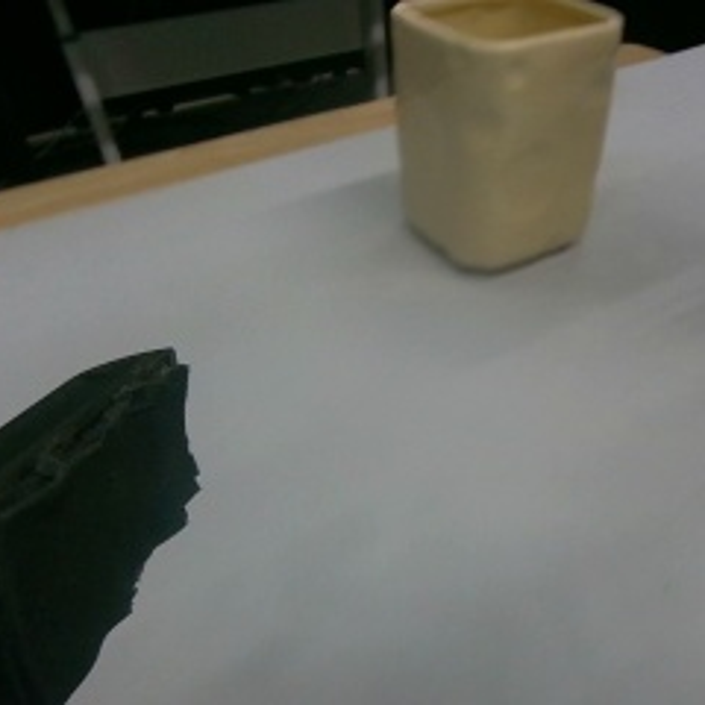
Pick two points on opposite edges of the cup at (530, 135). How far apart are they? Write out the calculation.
Actual span ~ 9.8 cm
Edges: (398, 135), (603, 135)
Span in pixels = 603 - 398 = 205 px
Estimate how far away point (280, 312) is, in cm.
30.1
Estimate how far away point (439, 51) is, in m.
0.260
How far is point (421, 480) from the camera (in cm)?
22.9
